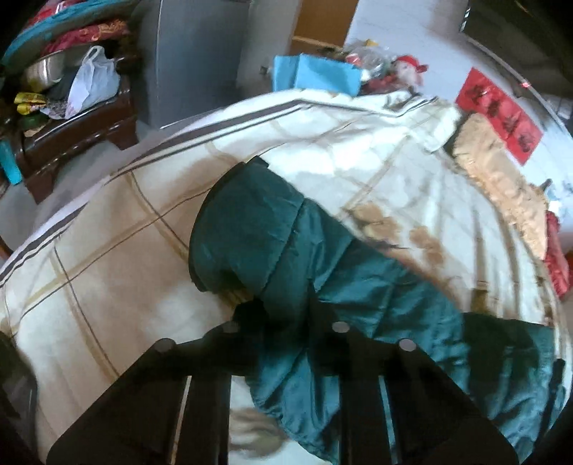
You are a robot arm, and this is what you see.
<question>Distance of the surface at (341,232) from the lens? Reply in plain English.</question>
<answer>From the viewpoint of this photo, the surface at (341,232) is 144 mm away.</answer>
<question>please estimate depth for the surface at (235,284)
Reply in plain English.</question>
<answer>The surface at (235,284) sits 122 mm from the camera.</answer>
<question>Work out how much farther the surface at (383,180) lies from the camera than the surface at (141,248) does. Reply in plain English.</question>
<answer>From the camera, the surface at (383,180) is more distant than the surface at (141,248) by 123 mm.</answer>
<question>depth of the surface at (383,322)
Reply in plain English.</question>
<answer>The surface at (383,322) appears at a camera distance of 116 mm.</answer>
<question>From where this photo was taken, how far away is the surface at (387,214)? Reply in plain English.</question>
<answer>Measured from the camera, the surface at (387,214) is 216 mm away.</answer>
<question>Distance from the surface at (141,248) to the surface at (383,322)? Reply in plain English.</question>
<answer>The surface at (141,248) lies at a distance from the surface at (383,322) of about 167 mm.</answer>
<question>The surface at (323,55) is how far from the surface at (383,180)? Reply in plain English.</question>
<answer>From the surface at (383,180) to the surface at (323,55) it is 844 mm.</answer>
